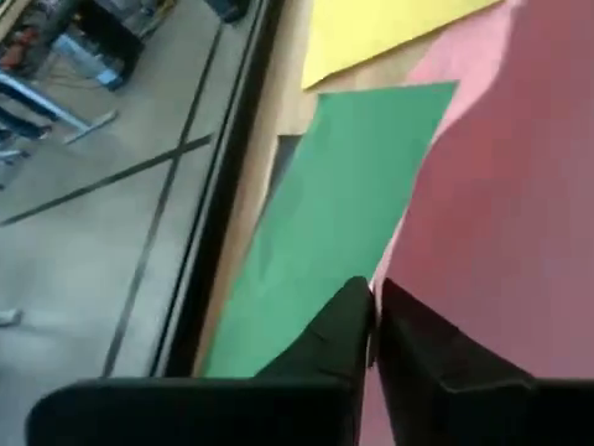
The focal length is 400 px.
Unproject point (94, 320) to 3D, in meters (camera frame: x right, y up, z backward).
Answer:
(-0.964, -0.466, -2.011)

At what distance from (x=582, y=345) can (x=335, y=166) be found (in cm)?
17.1

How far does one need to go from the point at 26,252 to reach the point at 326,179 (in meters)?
3.284

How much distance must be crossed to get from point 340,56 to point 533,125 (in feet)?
0.574

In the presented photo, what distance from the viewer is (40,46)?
309.8cm

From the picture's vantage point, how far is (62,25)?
10.059ft

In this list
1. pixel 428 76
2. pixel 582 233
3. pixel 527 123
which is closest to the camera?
pixel 582 233

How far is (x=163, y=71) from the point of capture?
300.2cm

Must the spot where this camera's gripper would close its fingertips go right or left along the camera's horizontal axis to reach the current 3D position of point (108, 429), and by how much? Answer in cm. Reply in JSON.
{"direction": "left", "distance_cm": 3.7}

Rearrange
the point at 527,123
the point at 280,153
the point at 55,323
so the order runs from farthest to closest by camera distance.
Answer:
the point at 55,323 > the point at 280,153 > the point at 527,123

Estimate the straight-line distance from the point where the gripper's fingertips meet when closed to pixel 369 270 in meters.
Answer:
0.105

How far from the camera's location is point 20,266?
2899 millimetres

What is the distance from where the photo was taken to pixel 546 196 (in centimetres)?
17.1

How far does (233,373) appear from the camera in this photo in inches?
9.32

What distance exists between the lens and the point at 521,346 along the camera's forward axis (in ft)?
0.498

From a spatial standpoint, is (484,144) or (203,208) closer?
(484,144)

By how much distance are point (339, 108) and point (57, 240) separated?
289.8 centimetres

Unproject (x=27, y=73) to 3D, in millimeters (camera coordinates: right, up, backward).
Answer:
(-1976, 1102, -3146)

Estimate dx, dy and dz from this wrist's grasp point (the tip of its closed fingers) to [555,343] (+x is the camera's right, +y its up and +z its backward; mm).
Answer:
(79, -27, -37)

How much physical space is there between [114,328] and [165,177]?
815mm

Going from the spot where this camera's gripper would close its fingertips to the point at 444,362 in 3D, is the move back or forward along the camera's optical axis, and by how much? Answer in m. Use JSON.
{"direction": "back", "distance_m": 0.048}

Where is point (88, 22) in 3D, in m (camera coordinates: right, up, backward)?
(-1.578, 1.524, -3.204)

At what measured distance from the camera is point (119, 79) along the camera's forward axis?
10.997ft

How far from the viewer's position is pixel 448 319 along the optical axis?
0.175m

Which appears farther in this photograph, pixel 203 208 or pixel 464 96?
pixel 203 208

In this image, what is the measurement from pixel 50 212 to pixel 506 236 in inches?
134.10

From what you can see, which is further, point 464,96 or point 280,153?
point 280,153
